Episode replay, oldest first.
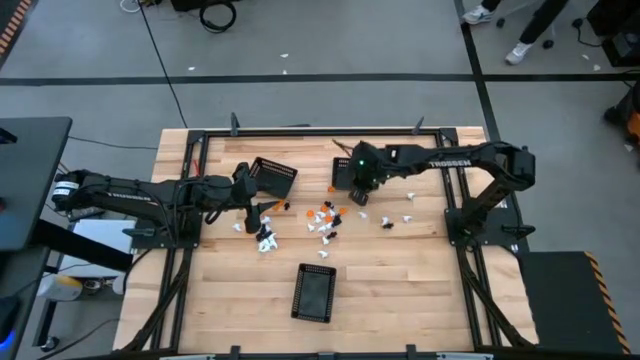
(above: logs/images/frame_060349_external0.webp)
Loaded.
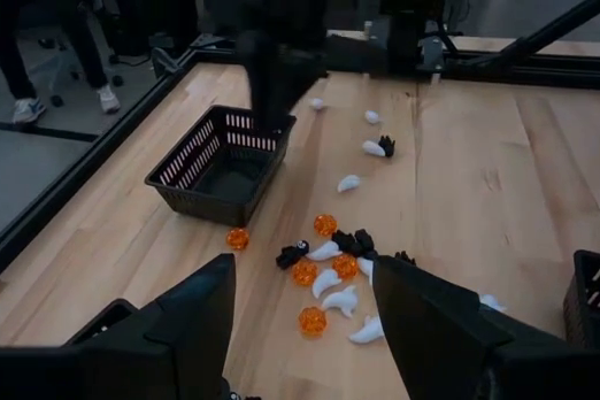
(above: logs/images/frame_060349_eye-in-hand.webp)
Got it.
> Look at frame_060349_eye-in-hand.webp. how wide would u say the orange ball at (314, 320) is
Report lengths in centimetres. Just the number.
2.4
